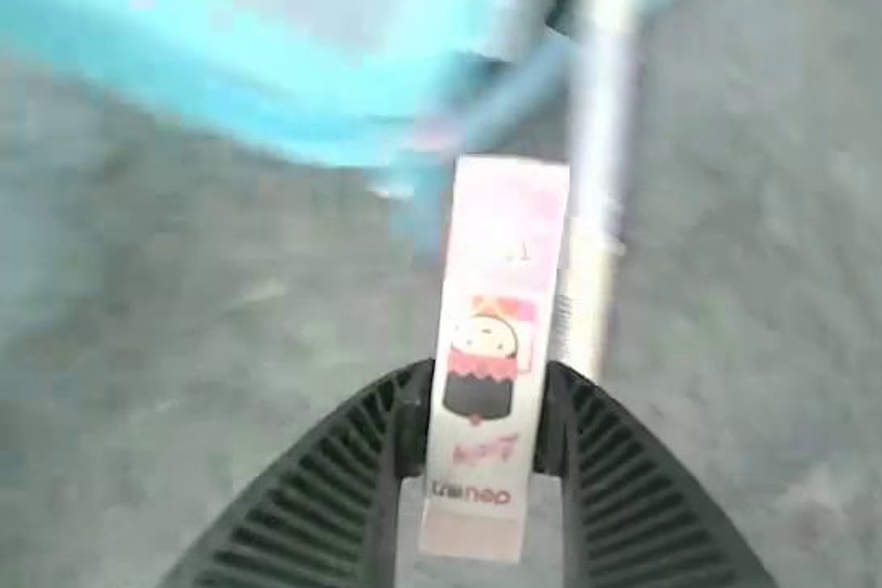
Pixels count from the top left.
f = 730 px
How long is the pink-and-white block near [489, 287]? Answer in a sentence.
Measured end to end, the pink-and-white block near [489, 287] is approximately 6.7 cm.

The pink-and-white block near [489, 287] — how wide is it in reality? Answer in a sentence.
The physical width of the pink-and-white block near [489, 287] comes out to 1.7 cm.

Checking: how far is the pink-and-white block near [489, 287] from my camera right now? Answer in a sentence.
The picture puts the pink-and-white block near [489, 287] at a depth of 11.6 cm.

